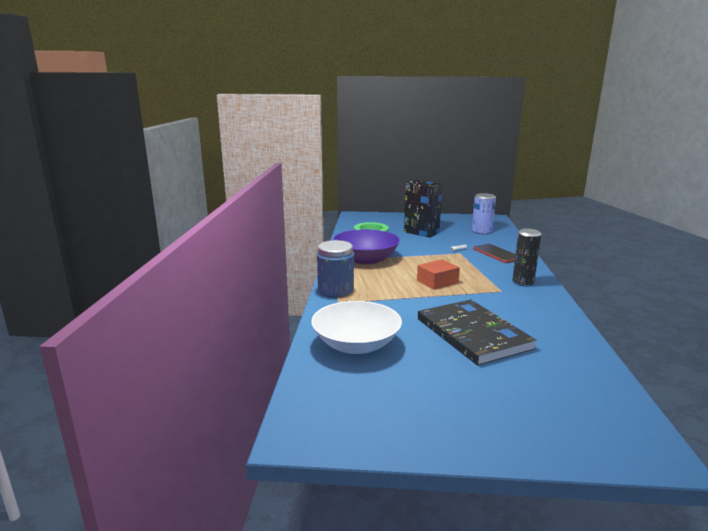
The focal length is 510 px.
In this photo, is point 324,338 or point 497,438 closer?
point 497,438

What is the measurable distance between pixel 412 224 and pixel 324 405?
933 millimetres

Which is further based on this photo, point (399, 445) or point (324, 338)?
point (324, 338)

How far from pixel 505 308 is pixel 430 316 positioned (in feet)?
0.650

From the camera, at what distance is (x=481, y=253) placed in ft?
4.809

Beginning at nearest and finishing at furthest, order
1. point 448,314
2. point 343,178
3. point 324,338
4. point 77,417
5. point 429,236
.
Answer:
point 77,417, point 324,338, point 448,314, point 429,236, point 343,178

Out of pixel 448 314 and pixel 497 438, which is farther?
pixel 448 314

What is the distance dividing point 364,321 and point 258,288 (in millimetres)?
655

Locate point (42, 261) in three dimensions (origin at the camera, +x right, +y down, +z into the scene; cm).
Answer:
(-147.9, -1.9, 240.3)

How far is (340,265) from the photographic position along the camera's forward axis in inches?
44.84

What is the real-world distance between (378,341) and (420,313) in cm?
19.6

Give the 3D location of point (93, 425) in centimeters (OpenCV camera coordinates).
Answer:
(-36.4, 22.3, 70.6)

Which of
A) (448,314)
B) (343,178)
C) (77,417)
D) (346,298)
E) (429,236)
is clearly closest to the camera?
(77,417)

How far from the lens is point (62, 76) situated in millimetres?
2130

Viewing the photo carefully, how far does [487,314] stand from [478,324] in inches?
2.05

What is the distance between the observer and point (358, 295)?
1187 mm

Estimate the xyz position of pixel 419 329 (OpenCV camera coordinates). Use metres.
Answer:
(0.135, 0.131, 1.032)

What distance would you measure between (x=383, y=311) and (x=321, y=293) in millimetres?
213

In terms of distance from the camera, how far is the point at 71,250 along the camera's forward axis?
241.7 centimetres

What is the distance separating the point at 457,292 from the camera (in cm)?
120.3

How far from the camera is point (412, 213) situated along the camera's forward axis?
5.297ft

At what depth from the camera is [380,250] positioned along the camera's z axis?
1.318 metres

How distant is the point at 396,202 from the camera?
6.154 ft
